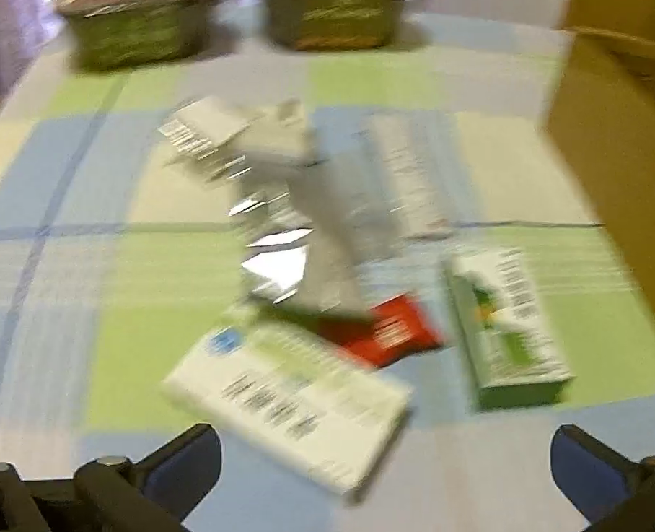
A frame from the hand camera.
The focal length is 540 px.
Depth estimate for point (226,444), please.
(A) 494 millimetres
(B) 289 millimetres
B
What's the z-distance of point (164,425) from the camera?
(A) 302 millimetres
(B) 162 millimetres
A
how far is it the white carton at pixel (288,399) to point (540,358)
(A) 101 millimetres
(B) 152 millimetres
B
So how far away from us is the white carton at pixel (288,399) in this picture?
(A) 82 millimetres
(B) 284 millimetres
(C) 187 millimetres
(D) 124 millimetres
B
